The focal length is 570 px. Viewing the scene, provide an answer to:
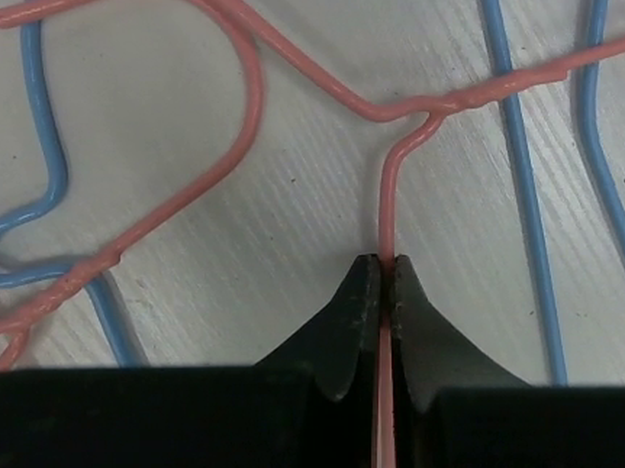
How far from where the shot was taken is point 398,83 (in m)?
0.142

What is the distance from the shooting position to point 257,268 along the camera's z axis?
152 mm

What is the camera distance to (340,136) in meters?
0.145

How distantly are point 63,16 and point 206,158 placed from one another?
47 millimetres

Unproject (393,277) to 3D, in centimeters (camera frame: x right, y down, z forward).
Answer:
(2.0, 1.0, 13.5)

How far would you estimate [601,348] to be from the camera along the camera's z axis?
0.157 meters

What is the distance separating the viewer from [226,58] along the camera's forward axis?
5.56 inches

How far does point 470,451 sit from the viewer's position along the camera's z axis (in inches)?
1.21

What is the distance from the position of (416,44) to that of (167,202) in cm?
7.5

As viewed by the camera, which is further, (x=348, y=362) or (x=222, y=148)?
(x=222, y=148)

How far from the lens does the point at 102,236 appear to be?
0.495ft

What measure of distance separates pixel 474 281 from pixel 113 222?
9.6cm

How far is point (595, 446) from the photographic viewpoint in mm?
30

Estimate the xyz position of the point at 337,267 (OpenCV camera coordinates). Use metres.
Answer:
(0.007, 0.009, 0.152)

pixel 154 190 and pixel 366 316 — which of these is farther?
pixel 154 190

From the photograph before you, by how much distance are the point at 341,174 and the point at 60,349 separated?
0.086 m

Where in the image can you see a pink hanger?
[389, 176]
